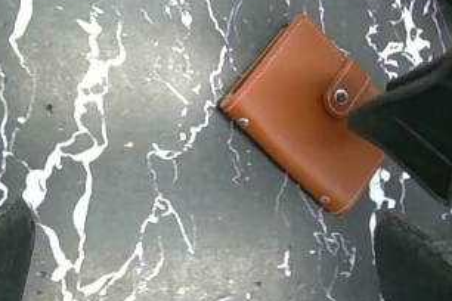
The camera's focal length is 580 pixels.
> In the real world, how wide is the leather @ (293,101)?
Looks like 10.5 cm.
